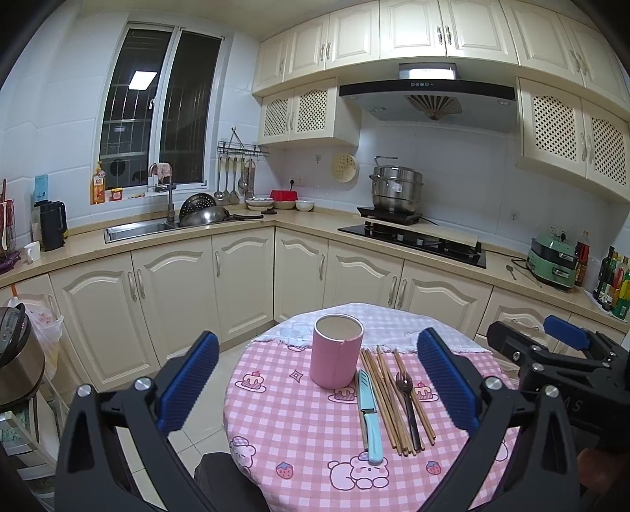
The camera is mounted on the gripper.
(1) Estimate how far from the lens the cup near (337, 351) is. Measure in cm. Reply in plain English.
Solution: The range from the camera to the cup near (337, 351) is 35.1 cm.
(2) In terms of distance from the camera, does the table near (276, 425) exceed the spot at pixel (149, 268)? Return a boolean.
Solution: false
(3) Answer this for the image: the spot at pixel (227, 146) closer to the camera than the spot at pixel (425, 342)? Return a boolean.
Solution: false
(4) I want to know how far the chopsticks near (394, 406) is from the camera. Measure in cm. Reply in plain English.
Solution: The chopsticks near (394, 406) lies at roughly 33.0 cm from the camera.
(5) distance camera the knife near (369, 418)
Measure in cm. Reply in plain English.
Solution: From the lens, the knife near (369, 418) is about 30.9 cm away.
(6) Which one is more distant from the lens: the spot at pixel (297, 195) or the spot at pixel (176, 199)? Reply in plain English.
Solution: Looking at the spot at pixel (297, 195) and the spot at pixel (176, 199), the one further back is the spot at pixel (297, 195).
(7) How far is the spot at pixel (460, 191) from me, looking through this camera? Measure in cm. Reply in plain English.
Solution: The estimated depth of the spot at pixel (460, 191) from the camera is 124.3 cm.
